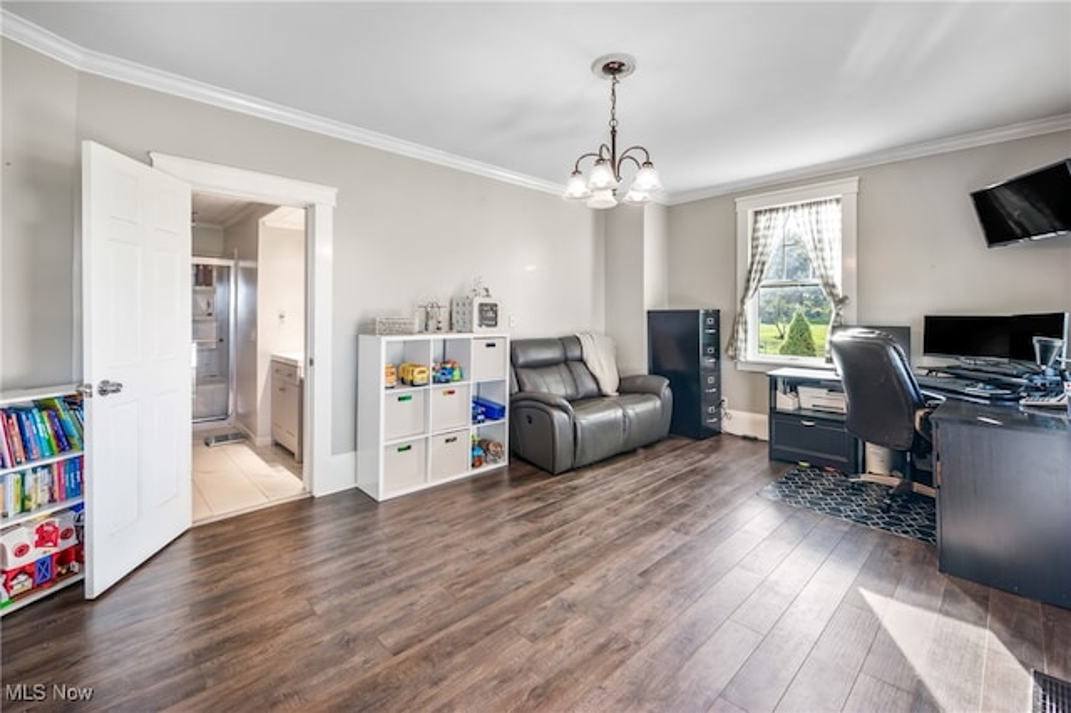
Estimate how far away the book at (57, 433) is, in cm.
216.6
